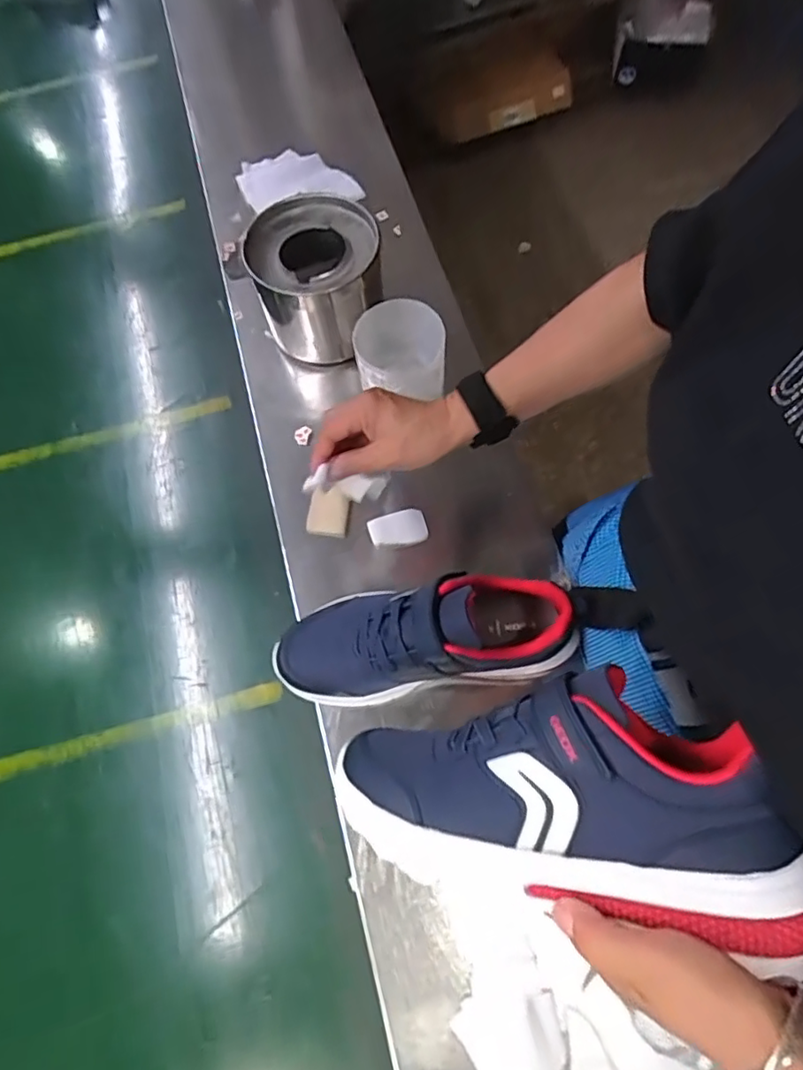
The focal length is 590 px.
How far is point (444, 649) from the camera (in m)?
0.46
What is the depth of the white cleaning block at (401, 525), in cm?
60.3
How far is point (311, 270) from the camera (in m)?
0.62
